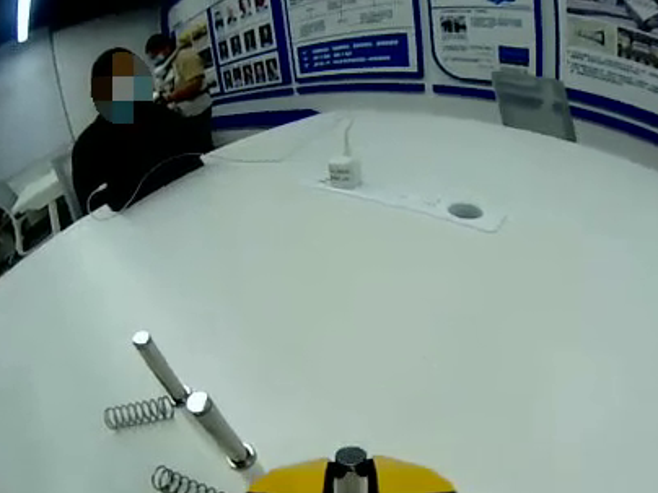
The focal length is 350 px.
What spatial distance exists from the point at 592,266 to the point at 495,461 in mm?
235

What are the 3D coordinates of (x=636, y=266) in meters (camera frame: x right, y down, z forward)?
(0.320, 0.005, 0.253)

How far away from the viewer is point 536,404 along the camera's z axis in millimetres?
159

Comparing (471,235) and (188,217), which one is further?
(188,217)

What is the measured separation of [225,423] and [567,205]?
460 mm

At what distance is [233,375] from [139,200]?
53.9 cm

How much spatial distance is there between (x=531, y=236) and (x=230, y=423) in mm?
329

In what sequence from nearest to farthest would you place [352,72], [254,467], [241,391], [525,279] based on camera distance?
[254,467], [241,391], [525,279], [352,72]

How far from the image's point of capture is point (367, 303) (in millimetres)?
260

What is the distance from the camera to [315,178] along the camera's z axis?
0.527 m

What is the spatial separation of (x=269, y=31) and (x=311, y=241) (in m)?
3.018

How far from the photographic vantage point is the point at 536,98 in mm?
1085

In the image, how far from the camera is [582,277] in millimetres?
251

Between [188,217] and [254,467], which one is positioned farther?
[188,217]

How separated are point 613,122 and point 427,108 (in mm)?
1208

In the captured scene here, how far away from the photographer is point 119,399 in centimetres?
20.2

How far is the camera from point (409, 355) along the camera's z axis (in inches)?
8.27

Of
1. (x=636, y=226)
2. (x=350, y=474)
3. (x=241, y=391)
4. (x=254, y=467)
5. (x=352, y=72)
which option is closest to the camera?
(x=350, y=474)

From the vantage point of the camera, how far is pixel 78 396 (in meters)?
0.205

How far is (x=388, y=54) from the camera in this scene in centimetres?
208.0

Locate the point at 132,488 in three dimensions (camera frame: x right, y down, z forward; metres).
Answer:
(-0.122, 0.137, 0.140)

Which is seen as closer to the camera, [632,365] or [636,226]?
[632,365]

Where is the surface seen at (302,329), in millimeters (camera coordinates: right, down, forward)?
(-20, 60, 245)
